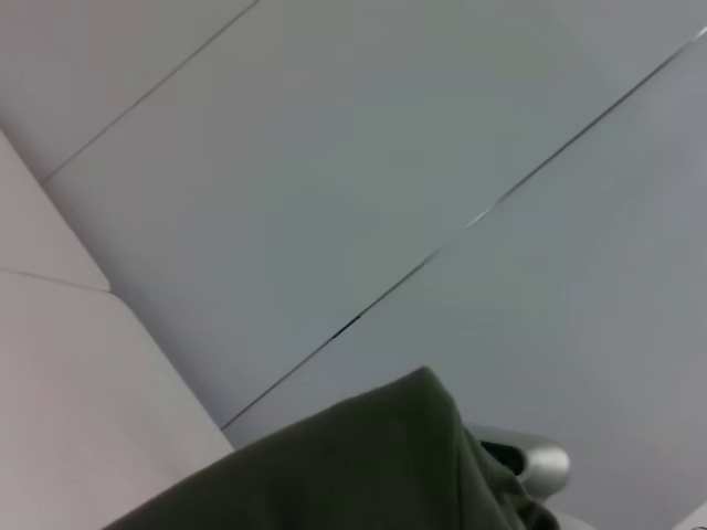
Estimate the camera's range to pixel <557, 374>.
Approximately 0.779 meters
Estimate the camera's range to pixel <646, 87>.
Approximately 0.804 meters
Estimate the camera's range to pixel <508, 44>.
Approximately 0.827 meters
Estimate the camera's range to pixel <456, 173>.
Approximately 0.818 meters
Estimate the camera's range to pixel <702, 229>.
Approximately 0.780 meters
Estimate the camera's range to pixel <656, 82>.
Approximately 0.803 meters
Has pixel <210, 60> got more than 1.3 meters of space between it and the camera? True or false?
False
